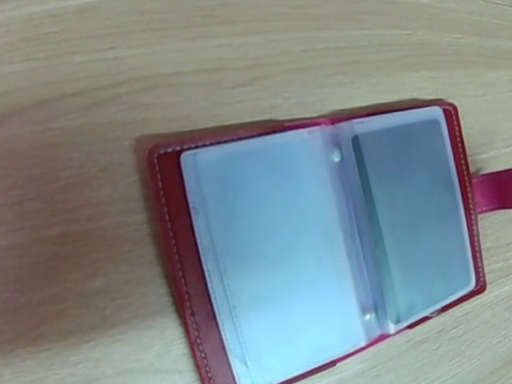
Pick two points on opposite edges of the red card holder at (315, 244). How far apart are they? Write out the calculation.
True size ≈ 10.4 cm
Opposite edges: (333, 113), (364, 349)
Apparent size = sqrt((364 - 333)^2 + (349 - 113)^2) = 238 px
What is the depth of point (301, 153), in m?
0.178
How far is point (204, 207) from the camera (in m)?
0.160
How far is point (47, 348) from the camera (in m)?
0.134
